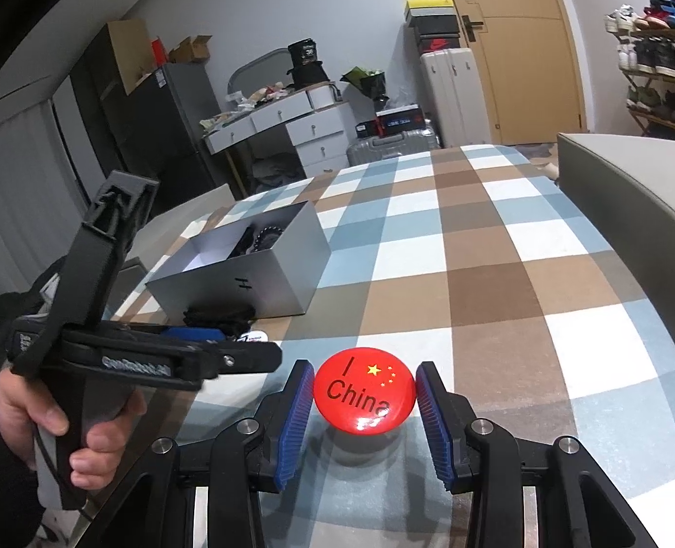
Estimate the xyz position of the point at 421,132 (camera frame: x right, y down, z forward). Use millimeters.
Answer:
(394, -703, 1312)

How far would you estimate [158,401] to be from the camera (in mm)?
215

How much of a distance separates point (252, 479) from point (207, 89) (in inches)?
102.88

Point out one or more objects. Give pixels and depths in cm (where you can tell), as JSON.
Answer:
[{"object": "shoe rack", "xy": [667, 75]}, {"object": "checked cloth", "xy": [454, 263], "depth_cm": 23.2}, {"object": "grey padded ledge", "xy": [648, 207]}, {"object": "suitcase", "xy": [392, 144], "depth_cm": 137.7}]

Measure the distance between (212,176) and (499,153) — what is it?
78.49 inches

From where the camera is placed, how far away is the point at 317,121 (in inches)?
63.33

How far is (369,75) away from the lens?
60.97 inches

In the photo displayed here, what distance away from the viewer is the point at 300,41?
4.450ft

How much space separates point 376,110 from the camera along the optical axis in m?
1.79

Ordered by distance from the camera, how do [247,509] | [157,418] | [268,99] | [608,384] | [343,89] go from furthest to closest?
1. [343,89]
2. [268,99]
3. [157,418]
4. [608,384]
5. [247,509]

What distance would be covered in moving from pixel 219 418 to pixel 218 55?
8.563 feet

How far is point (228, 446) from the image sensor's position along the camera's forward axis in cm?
6.6

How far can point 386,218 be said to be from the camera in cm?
34.5

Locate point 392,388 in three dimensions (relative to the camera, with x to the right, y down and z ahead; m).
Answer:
(0.021, 0.045, 0.111)

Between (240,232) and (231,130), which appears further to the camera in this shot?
(231,130)

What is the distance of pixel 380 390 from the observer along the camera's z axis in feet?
0.36

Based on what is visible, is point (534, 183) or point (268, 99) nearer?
point (534, 183)

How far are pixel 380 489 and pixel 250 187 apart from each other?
227.5 cm
